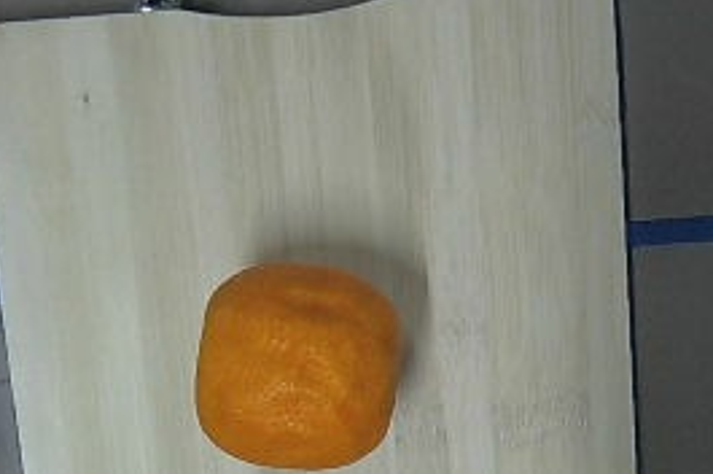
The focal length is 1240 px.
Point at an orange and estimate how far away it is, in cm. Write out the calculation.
Pixel: (302, 362)
Edge pixels: (288, 470), (311, 264)
Apparent size = √((311 - 288)² + (470 - 264)²) = 207 px
True size ≈ 7.3 cm
Depth = focal length · true size / apparent size = 1240 · 7.3 / 207 = 43.7 cm
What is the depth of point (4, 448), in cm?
49.9
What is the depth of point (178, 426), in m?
0.48
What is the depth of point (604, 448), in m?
0.48
